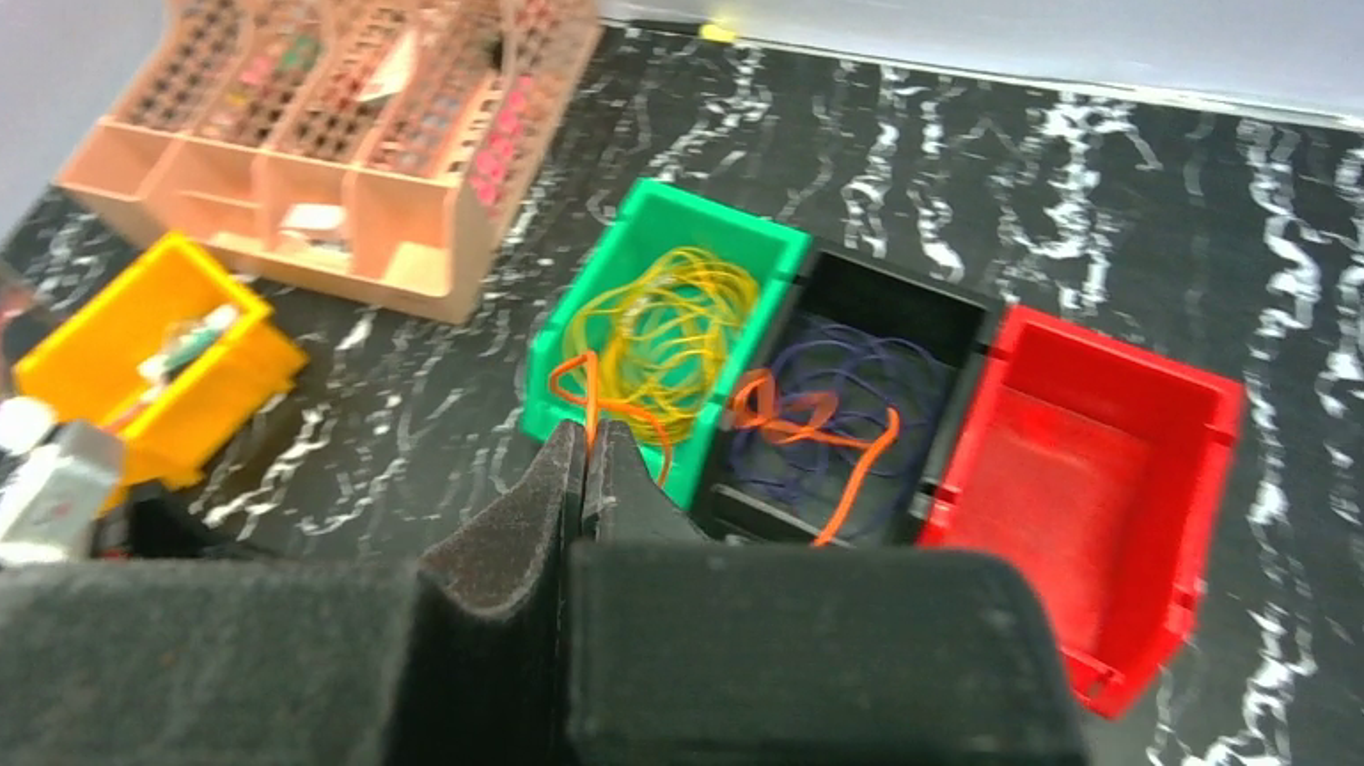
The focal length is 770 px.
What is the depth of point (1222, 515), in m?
0.443
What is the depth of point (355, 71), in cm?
64.4
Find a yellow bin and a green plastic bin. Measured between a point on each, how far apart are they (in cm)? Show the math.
Yellow bin: at (78, 371), depth ≈ 54.9 cm
Green plastic bin: at (669, 217), depth ≈ 51.2 cm
Difference in the image plane ≈ 43.6 cm
Depth difference = 54.9 - 51.2 = 3.7 cm
Total distance = √(difference in the image plane² + depth difference²) = √(43.6² + 3.7²) = 43.8 cm
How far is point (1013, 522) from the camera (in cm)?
45.5
